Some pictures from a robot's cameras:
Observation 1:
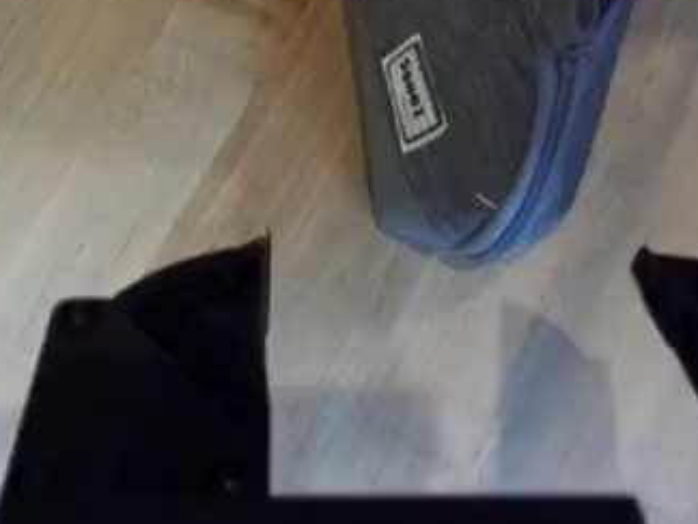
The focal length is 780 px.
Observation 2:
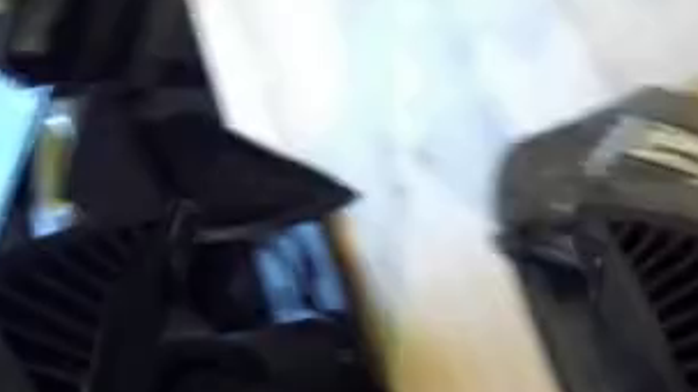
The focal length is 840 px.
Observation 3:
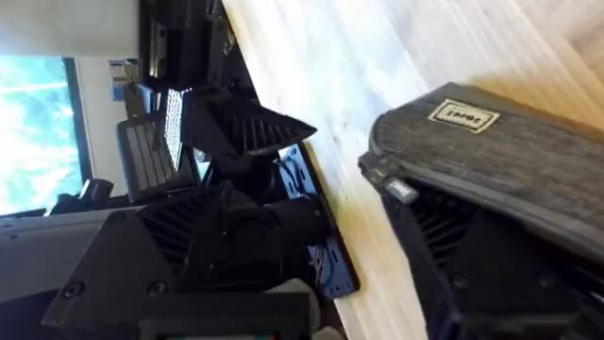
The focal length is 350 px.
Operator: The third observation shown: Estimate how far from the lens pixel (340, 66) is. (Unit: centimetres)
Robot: 37.6 centimetres, roughly.
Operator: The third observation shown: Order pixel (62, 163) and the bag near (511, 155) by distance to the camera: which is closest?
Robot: The bag near (511, 155) is the nearer one.
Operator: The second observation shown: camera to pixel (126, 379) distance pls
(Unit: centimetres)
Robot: Estimated at 14.3 centimetres.
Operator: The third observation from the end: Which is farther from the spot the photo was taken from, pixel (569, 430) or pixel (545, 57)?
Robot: Pixel (569, 430), I'd say.
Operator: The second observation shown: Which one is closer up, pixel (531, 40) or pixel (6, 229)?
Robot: I'd say pixel (531, 40).
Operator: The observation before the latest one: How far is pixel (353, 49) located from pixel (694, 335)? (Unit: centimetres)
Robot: roughly 35.9 centimetres
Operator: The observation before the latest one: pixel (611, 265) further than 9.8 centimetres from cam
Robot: Yep
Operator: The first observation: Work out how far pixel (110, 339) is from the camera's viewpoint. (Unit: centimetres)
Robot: It's roughly 13.4 centimetres from the lens.
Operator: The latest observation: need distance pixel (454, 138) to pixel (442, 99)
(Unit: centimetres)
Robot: About 5.0 centimetres.
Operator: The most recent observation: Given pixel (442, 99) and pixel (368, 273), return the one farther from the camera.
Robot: Looks like pixel (368, 273).
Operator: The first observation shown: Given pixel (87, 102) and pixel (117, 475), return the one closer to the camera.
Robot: Pretty sure it's pixel (117, 475).
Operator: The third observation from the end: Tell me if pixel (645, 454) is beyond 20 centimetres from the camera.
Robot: Yep
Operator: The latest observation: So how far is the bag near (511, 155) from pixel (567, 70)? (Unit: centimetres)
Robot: Just about 7.7 centimetres.
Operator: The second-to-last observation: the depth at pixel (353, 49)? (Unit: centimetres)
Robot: Roughly 47.0 centimetres.
